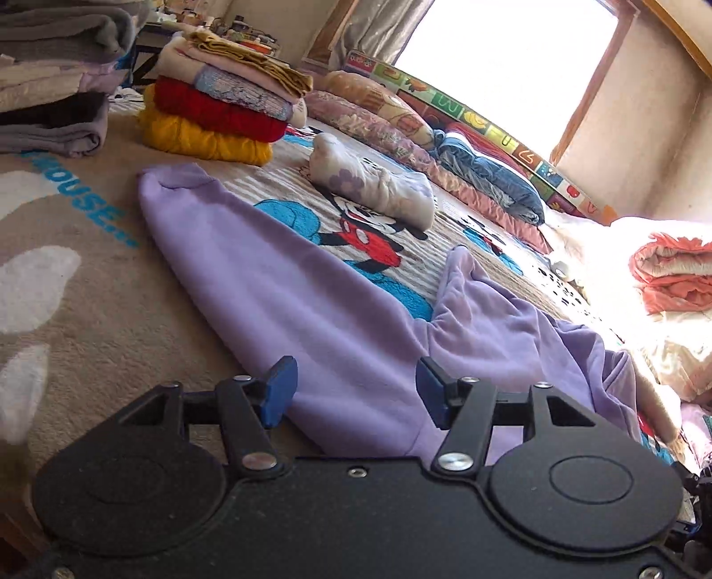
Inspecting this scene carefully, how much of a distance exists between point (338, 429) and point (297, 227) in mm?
225

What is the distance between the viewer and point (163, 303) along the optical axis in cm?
17.0

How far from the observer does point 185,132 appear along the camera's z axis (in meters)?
0.338

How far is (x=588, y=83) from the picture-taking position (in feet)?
4.220

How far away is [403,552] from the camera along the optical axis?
3.9 centimetres

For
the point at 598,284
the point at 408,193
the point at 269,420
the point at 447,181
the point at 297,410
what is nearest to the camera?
the point at 269,420

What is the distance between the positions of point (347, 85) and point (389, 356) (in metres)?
1.406

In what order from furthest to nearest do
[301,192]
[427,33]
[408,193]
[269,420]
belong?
[427,33] > [408,193] > [301,192] > [269,420]

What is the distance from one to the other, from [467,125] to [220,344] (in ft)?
5.749

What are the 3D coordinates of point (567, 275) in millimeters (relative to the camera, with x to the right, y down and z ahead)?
(754, -43, 1027)

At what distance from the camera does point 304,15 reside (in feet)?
4.752

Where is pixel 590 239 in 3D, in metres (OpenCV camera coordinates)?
(1.016, -0.209, 1.184)

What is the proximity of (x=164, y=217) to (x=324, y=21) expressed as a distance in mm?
1933

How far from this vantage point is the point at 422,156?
1.241 metres

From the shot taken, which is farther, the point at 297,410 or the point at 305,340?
the point at 305,340

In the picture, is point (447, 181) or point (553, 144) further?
point (553, 144)

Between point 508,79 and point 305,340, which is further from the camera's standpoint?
point 508,79

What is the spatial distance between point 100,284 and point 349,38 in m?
1.814

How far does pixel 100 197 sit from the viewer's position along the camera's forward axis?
20.8cm

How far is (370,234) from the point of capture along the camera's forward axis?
1.365 ft

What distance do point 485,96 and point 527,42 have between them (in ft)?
1.505

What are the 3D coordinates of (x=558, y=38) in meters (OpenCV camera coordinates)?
(1.139, -1.419, 1.216)

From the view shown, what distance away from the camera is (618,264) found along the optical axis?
91.2cm
